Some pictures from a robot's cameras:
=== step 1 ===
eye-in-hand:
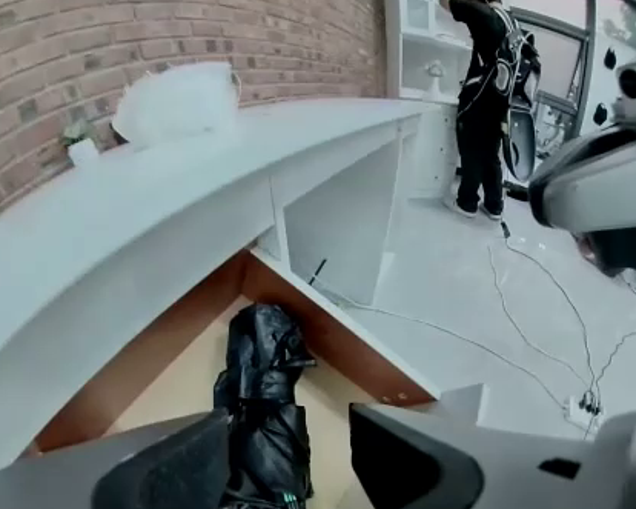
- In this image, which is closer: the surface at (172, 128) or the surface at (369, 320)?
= surface at (172, 128)
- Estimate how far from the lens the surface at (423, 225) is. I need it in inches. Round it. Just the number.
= 61
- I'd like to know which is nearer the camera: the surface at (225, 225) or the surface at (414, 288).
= surface at (225, 225)
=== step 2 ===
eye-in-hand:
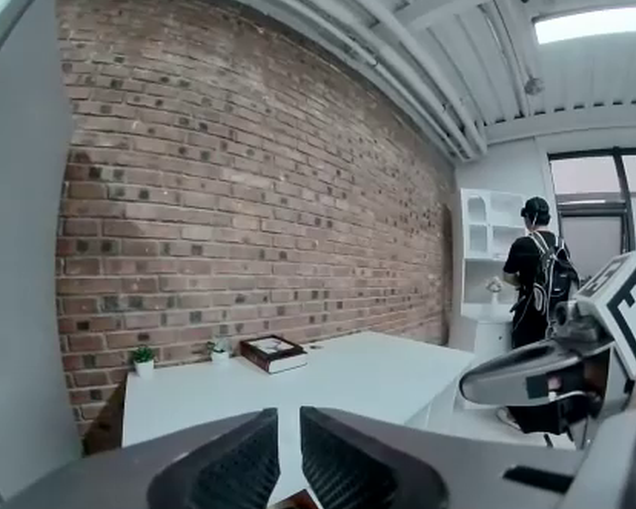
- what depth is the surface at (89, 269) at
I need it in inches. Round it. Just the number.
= 20
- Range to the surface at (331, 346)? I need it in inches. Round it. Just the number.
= 39
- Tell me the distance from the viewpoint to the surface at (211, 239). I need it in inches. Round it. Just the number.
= 31
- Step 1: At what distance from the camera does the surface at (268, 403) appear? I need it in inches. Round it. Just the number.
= 7
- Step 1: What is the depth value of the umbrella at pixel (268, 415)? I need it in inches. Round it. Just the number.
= 7
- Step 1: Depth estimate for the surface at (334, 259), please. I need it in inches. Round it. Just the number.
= 37
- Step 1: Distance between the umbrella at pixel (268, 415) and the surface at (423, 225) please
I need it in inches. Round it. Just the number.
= 63
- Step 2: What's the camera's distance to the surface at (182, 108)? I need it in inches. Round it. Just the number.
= 29
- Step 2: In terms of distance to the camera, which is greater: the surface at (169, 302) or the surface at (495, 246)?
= surface at (495, 246)
